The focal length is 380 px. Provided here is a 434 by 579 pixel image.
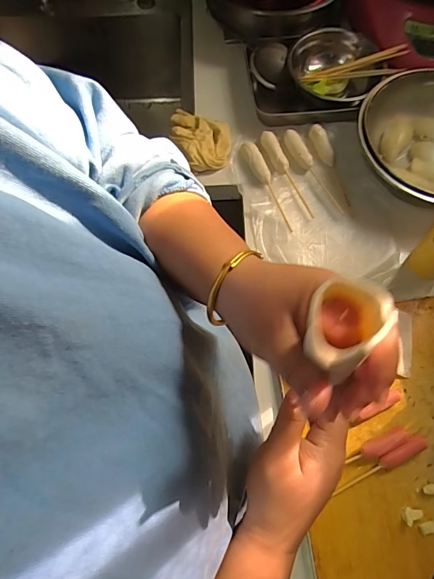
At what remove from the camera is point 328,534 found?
1.490ft

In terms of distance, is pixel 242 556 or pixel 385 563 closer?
pixel 242 556

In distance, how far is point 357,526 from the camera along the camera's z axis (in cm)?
45.4

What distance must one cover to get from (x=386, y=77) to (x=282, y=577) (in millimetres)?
760

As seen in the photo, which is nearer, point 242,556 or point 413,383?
point 242,556

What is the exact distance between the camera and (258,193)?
66.5 cm

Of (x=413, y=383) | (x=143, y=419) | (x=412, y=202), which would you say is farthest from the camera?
(x=412, y=202)

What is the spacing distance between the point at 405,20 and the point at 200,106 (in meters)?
0.45

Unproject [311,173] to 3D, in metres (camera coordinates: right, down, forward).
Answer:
(0.173, -0.207, 0.677)

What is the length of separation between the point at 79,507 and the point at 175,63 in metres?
0.99

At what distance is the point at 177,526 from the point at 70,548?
6.1cm

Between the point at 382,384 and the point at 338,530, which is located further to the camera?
the point at 338,530

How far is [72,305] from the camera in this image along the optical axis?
0.20 m

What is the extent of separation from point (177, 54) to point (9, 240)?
0.89 m

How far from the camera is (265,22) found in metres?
0.73

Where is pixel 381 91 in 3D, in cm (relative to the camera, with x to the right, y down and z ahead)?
(29.1, -34.7, 65.1)

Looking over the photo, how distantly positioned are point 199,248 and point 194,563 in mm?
187

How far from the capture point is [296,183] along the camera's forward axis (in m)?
0.68

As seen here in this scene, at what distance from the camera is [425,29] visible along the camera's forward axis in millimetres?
681

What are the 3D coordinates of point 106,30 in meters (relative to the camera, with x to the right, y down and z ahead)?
(-0.245, -0.585, 0.911)

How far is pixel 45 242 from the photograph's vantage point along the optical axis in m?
0.20

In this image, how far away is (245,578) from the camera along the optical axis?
0.785 feet

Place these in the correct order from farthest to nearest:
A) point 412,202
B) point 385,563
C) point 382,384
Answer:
point 412,202, point 385,563, point 382,384
